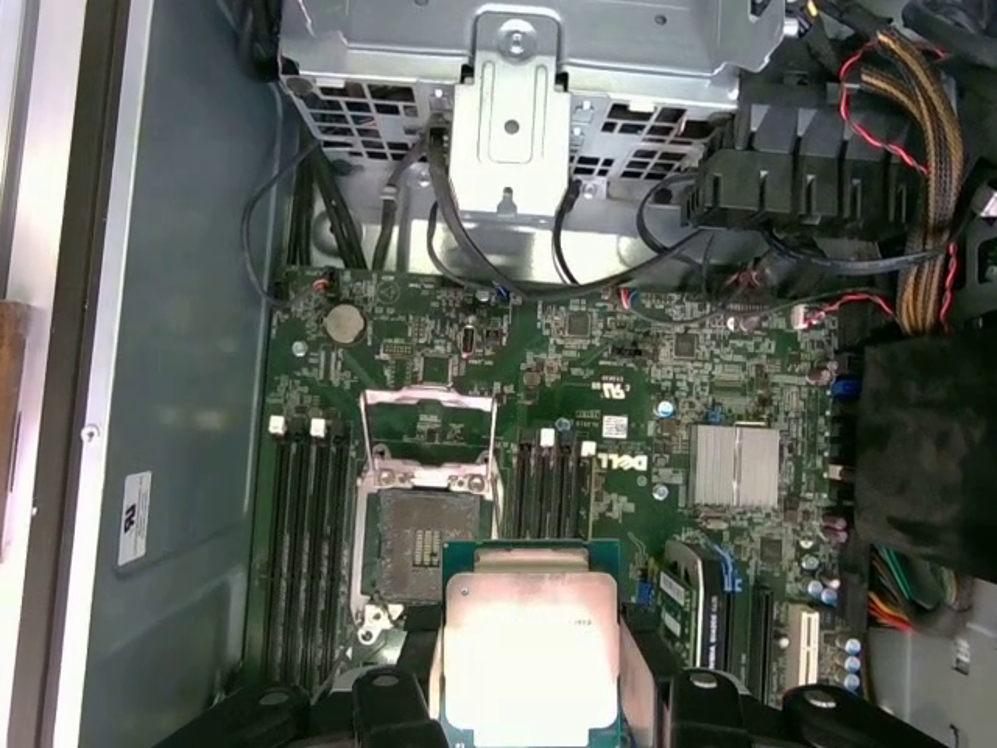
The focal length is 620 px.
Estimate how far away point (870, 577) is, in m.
0.305
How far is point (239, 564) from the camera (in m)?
0.309
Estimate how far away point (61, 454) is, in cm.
17.2
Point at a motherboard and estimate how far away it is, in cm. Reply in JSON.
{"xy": [438, 412], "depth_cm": 32.5}
